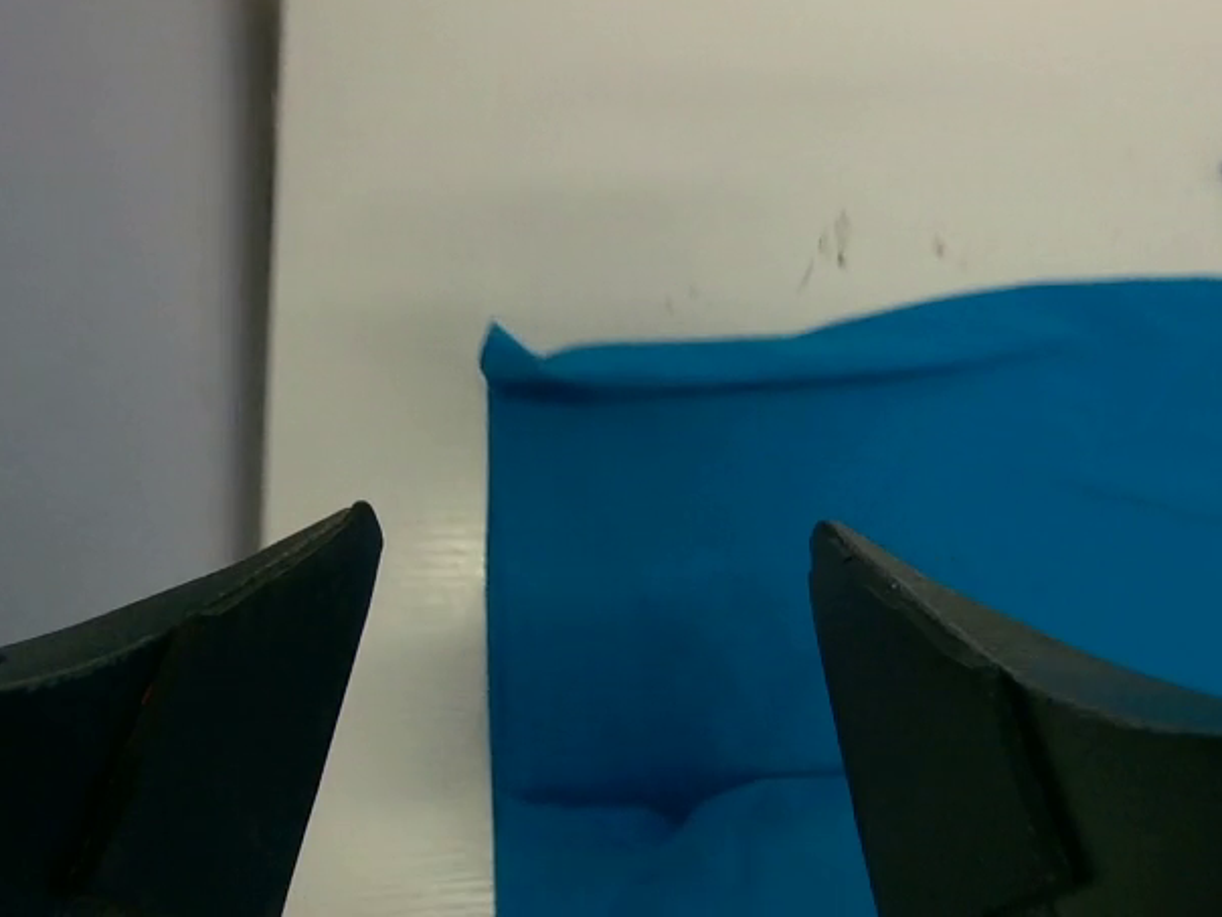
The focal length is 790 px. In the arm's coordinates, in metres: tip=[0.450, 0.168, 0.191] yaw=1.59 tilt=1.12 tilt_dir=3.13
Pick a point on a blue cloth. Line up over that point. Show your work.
Blue cloth: pixel (1057, 446)
Spot straight below the gripper: (582, 583)
Error right in the picture ≈ 0.202 m
Error up in the picture ≈ 0.062 m
Picture right, in the arm's axes = (cos(yaw), sin(yaw)) = (cos(1.59), sin(1.59)) = (-0.019, 1.000)
Picture up, in the arm's axes = (-sin(yaw), cos(yaw)) = (-1.000, -0.019)
Move = error right × picture right + error up × picture up = 0.202 × (-0.019, 1.000) + 0.062 × (-1.000, -0.019) = (-0.066, 0.201) m
Target = tip + move = (0.450, 0.168) + (-0.066, 0.201) = (0.384, 0.369) m
Length of the move = √((-0.066)² + 0.201²) = 0.212 m
Lined up before moving (within 0.02 m)? 0.212 ≥ 0.02, so no
